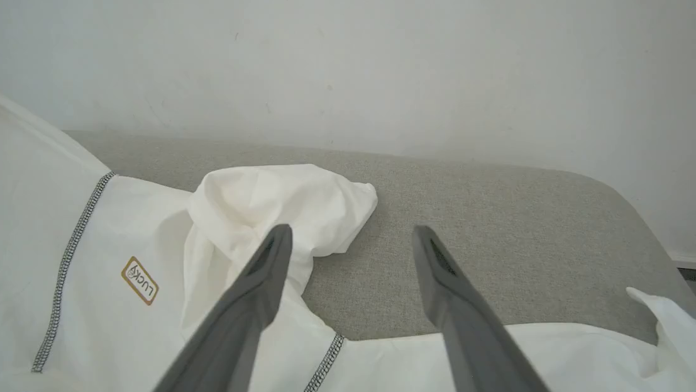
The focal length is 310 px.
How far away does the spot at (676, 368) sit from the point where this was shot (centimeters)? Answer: It's roughly 19.9 cm from the lens.
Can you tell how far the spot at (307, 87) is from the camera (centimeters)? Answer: 55.4 cm from the camera.
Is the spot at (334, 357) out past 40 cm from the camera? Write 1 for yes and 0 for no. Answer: 0
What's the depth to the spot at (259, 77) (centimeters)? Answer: About 56.1 cm.
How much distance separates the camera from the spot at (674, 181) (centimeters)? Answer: Close to 51.2 cm.
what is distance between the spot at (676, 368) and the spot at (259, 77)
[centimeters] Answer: Looks like 62.9 cm.
